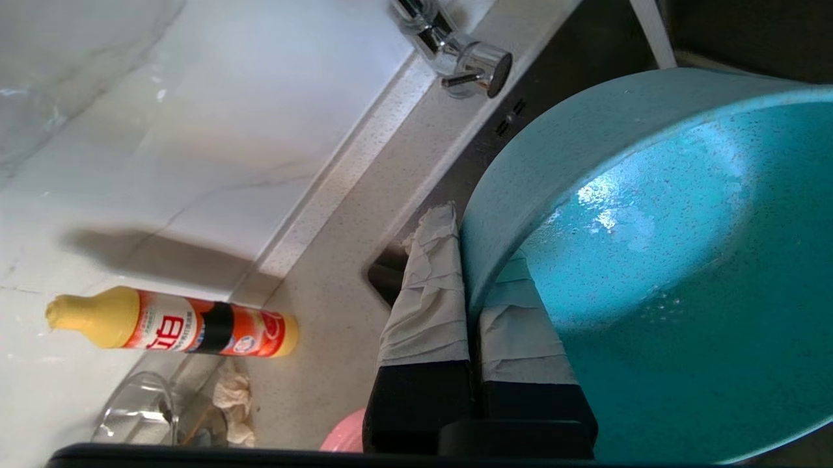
Determine the physical width of the bottle. I need it in mm. Number only.
=> 49
For this image, determine the depth of the bottle. I need it in mm. Number only.
=> 353
How long is the bottle, measured along its longest visible side in mm? Number only.
=> 237
